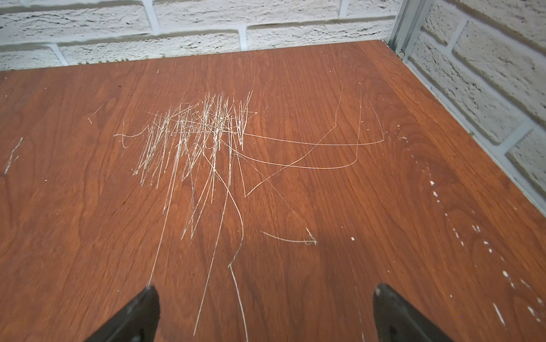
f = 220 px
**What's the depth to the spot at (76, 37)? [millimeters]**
345 mm.

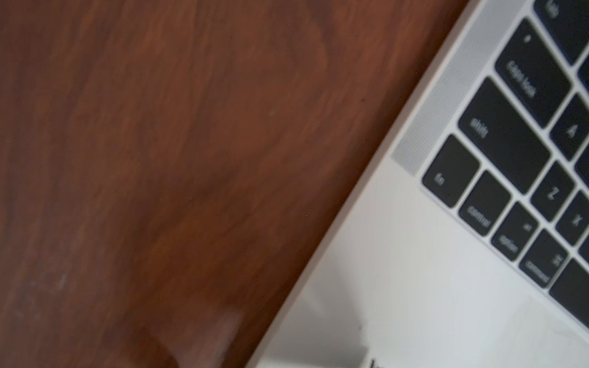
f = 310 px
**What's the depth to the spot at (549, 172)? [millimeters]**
114 mm.

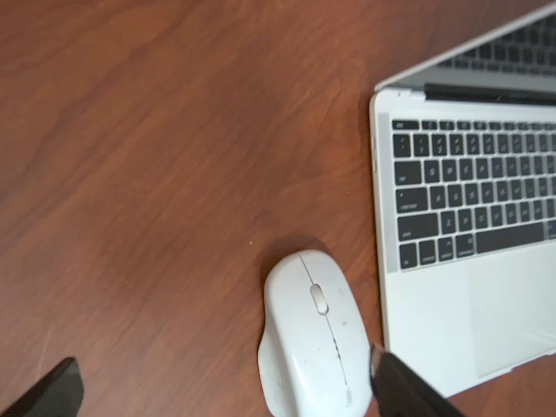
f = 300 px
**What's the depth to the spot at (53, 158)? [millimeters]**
134 mm.

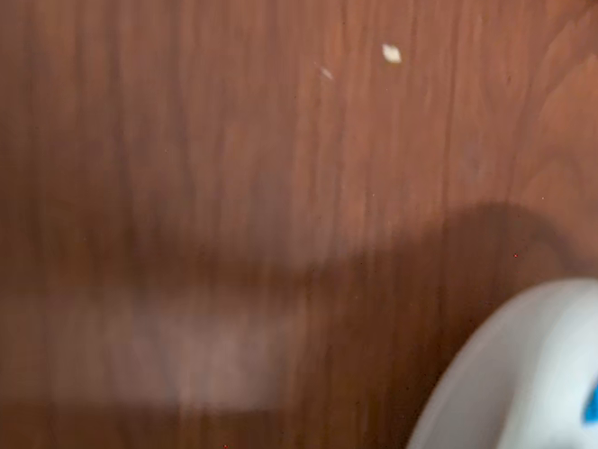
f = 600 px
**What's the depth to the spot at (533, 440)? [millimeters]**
91 mm.

